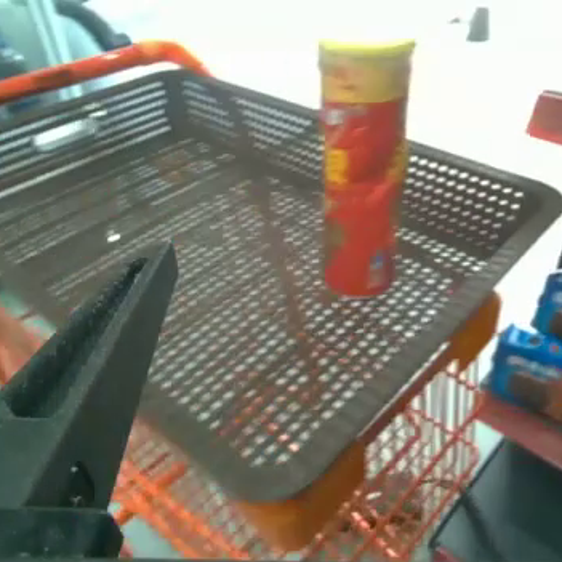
Check whether the width of the can is under 2 centimeters. Yes or no?
No
How far into the scene is the can, counting from the camera? Answer in cm.
35.6 centimeters
Please tell me the depth of the basket as seen from the camera. Answer in cm.
58.8 centimeters
